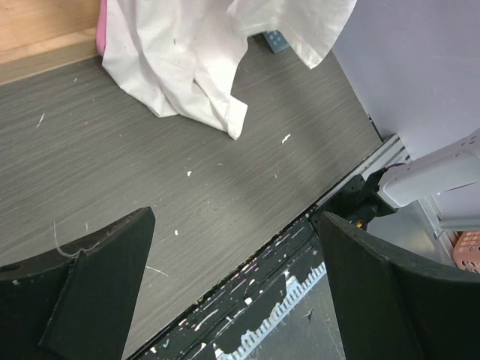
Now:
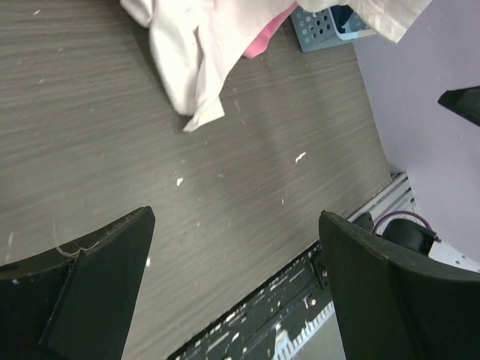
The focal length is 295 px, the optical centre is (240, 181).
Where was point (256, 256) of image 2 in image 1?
[260, 220]
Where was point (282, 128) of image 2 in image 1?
[266, 119]
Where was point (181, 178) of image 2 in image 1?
[190, 171]
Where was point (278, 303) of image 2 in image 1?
[284, 255]
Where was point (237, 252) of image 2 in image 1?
[243, 219]
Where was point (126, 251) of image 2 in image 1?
on the gripper
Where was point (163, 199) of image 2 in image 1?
[180, 187]
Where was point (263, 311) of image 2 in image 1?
[272, 262]
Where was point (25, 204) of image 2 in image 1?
[91, 203]
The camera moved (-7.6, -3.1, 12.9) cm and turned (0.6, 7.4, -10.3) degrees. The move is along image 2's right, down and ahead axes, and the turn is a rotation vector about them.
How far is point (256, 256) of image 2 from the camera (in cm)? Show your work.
Same point in image 1: (260, 220)
Lens distortion: small
Without the rotation = (260, 220) rotated by (-0.6, -7.4, 10.3) degrees = (214, 223)
Shift in x = 214 - 256 = -42 px
Pixels from centre = 214 - 240 = -26 px
Depth = (focal length * move right - pixels from centre * move ahead) / shift = (295 * (-7.6) - (-26) * 12.9) / (-42) = (-2242 - (-335.4)) / (-42) = -1906.6 / (-42) = 45.4 cm
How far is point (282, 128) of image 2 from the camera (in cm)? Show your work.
Same point in image 1: (266, 119)
Lens distortion: small
Without the rotation = (266, 119) rotated by (-0.6, -7.4, 10.3) degrees = (238, 125)
Shift in x = 238 - 282 = -44 px
Pixels from centre = 238 - 240 = -2 px
Depth = (focal length * move right - pixels from centre * move ahead) / shift = (295 * (-7.6) - (-2) * 12.9) / (-44) = (-2242 - (-25.8)) / (-44) = -2216.2 / (-44) = 50.4 cm
